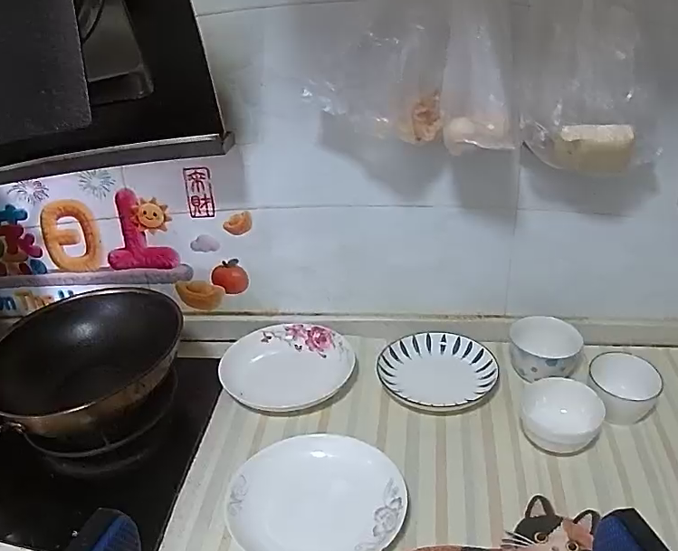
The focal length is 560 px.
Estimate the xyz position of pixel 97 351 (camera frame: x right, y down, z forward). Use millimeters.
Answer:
(-368, 106, 784)

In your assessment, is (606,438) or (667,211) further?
(667,211)

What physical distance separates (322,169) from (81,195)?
0.406 meters

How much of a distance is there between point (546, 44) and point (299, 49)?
0.322 meters

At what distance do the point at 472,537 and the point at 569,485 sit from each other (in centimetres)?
15.2

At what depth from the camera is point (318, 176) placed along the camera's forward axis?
80.4 cm

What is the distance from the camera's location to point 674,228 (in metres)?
0.767

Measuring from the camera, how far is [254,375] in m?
0.850

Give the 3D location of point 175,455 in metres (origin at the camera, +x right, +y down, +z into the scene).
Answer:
(-0.224, 0.238, 0.700)

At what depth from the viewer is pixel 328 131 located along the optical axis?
30.25 inches

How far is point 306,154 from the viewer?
0.788 metres

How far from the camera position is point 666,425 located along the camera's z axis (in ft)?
2.248

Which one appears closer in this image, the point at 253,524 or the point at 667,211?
the point at 253,524

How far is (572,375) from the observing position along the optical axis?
2.624 feet

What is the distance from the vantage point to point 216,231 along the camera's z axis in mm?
862

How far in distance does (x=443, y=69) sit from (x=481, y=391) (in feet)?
1.473

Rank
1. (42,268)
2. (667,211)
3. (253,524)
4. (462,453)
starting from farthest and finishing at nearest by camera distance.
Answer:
(42,268), (667,211), (462,453), (253,524)

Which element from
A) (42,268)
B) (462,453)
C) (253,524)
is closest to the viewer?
(253,524)

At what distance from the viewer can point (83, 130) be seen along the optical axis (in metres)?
0.701

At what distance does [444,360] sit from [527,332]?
138 millimetres

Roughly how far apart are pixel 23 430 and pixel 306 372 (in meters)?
0.435

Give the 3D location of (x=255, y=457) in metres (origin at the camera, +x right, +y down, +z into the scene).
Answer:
(-0.105, 0.223, 0.658)

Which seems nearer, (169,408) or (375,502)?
(375,502)
